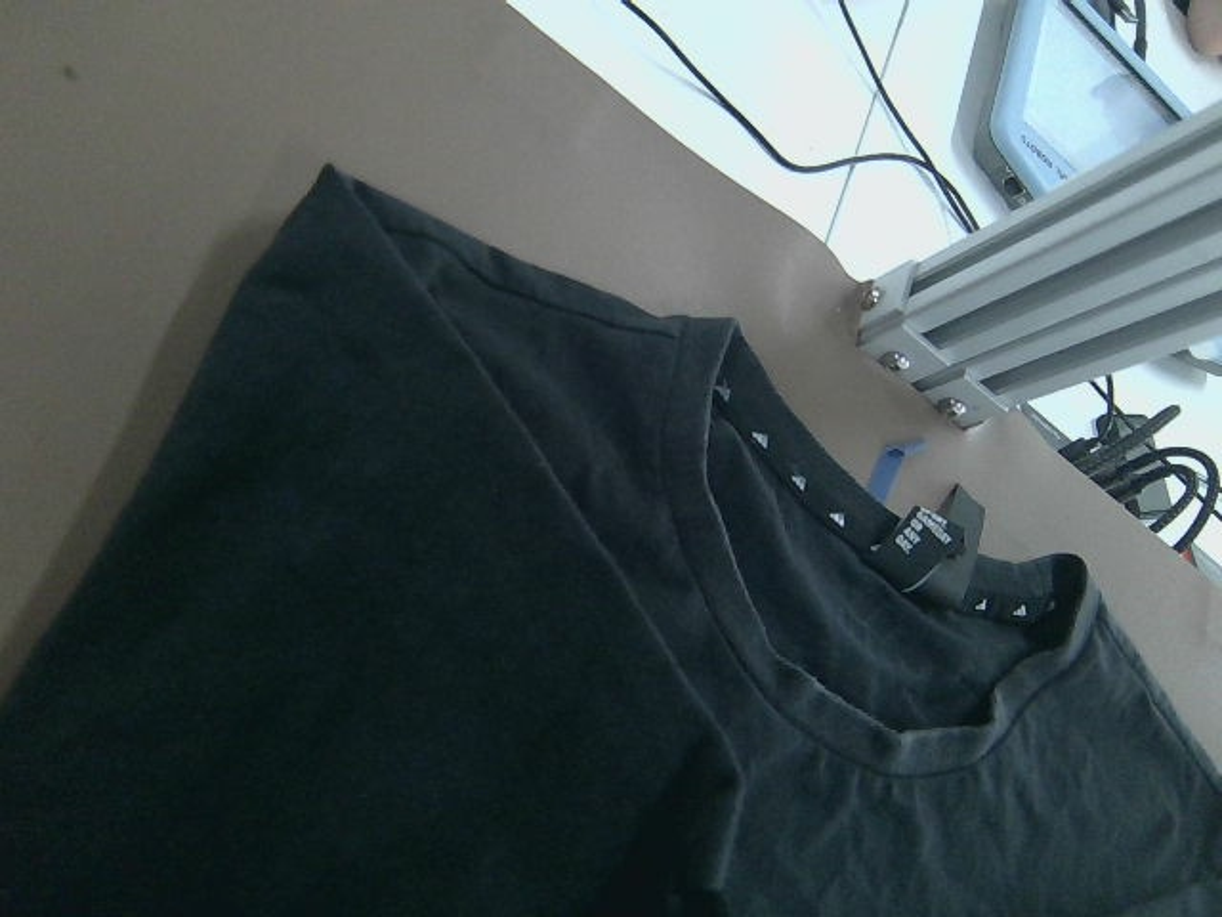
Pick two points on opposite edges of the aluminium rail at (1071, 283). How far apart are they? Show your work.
Real size: about 6.4 cm
Endpoints: (1030, 204), (1117, 370)
Size in the image = sqrt((1117 - 1030)^2 + (370 - 204)^2) = 187 px
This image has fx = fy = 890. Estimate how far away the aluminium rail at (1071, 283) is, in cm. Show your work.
Depth = focal length * real size / size in the image = 890 * 6.4 / 187 = 30.5 cm
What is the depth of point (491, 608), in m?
0.233
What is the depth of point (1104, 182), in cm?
26.4
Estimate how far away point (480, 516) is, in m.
0.238
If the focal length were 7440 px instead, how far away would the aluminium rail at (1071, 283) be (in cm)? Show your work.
Depth = focal length * real size / size in the image = 7440 * 6.4 / 187 = 254.6 cm
